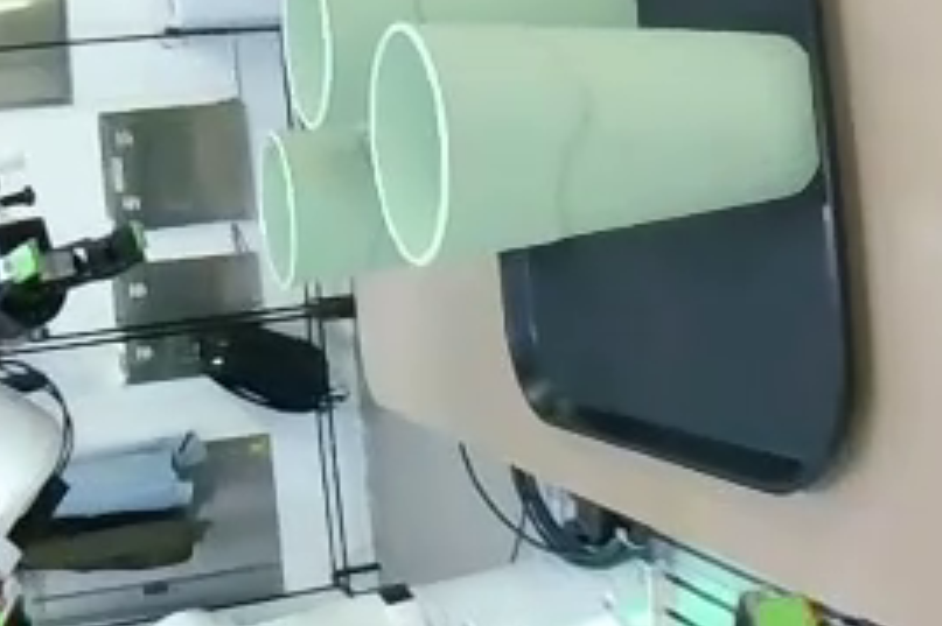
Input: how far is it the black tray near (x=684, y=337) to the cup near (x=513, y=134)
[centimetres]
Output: 21.6
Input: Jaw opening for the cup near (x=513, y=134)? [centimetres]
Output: 7.0
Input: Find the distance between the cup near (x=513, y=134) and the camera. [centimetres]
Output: 41.6
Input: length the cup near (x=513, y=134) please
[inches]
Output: 6.8
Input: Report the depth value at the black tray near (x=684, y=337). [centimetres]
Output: 59.0
